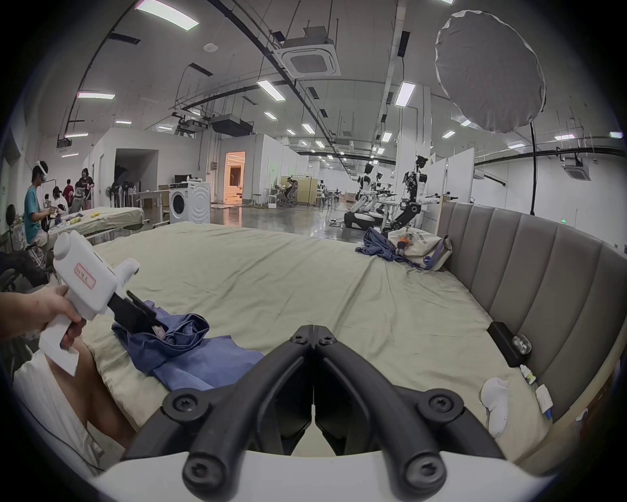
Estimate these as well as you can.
Input: What's the z-distance of the spot at pixel (439, 316) from the camera? Measure in m. No need to be exact.
Output: The depth is 0.4 meters.
Input: The spot at pixel (220, 288) is how far from the camera? Measure in m. No need to be exact.
Output: Roughly 0.5 meters from the viewpoint.
Input: Would the spot at pixel (238, 191) be farther from the viewpoint than the spot at pixel (229, 367)? (Y/N)
Output: Y.
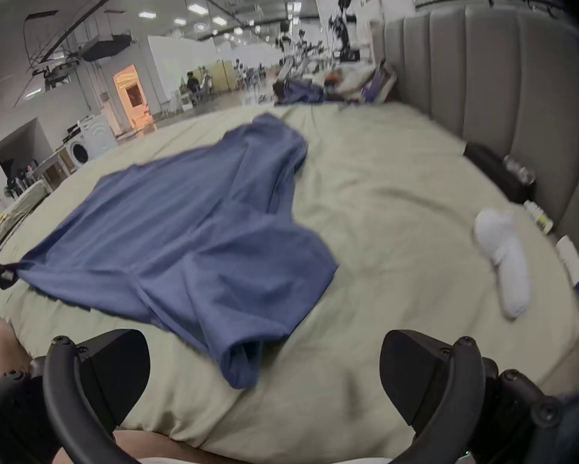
Input: What's the z-distance of the spot at pixel (197, 163) from the camera? Measure in m. No need to be exact.
Output: The depth is 0.4 meters.
Input: The spot at pixel (432, 138) is how far from the camera? Measure in m. No need to be exact.
Output: Roughly 0.4 meters from the viewpoint.
Input: Would the spot at pixel (356, 299) be farther from the viewpoint than the spot at pixel (99, 135)? (Y/N)
Output: N.
